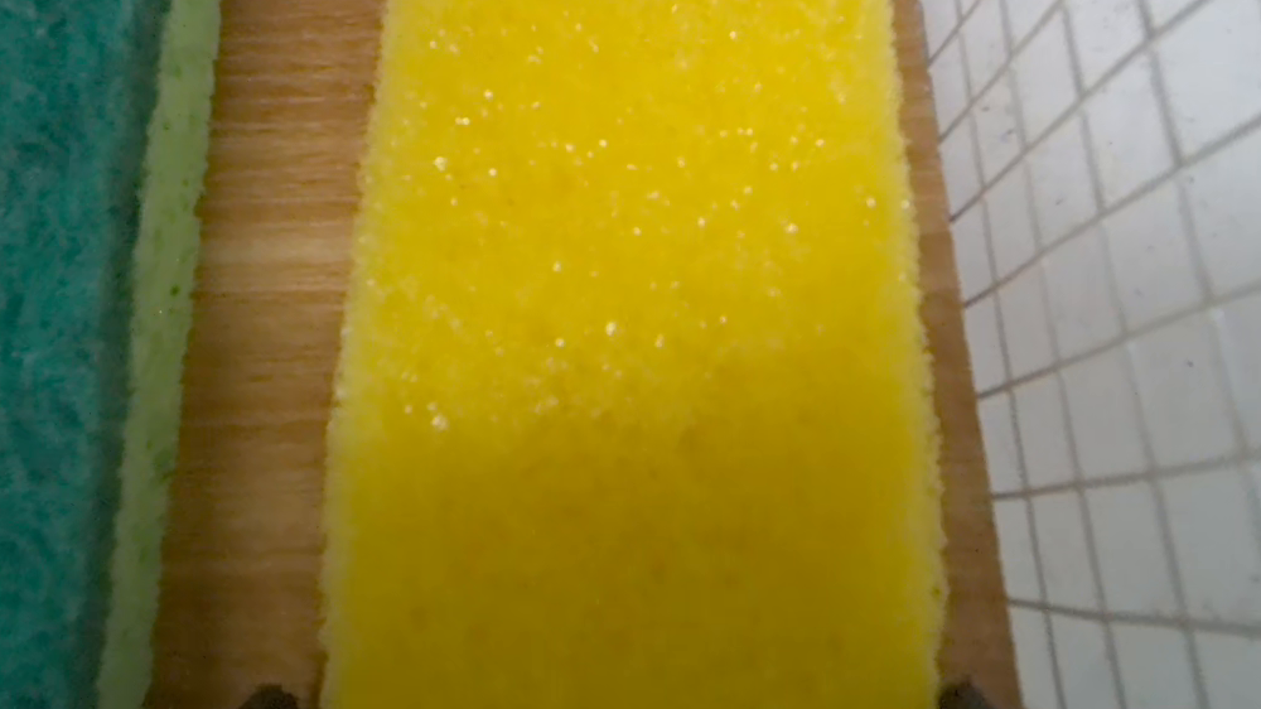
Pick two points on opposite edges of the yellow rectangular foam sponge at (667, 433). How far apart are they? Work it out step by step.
Real size ≈ 6.8 cm
Edges: (334, 410), (936, 453)
Apparent size = sqrt((936 - 334)^2 + (453 - 410)^2) = 604 px
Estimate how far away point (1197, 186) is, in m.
0.083
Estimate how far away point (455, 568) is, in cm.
8.8
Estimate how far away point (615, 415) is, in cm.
9.4
